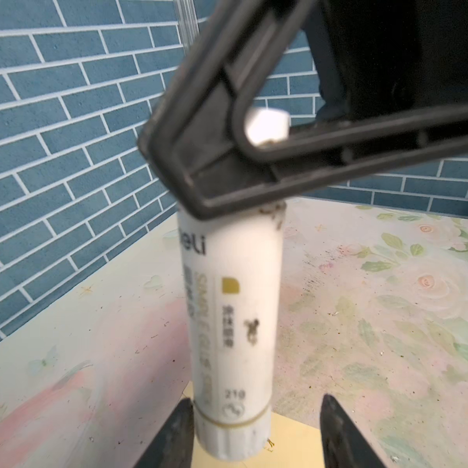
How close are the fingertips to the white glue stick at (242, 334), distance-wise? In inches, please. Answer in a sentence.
The white glue stick at (242, 334) sits 1.6 inches from the gripper's fingertips.
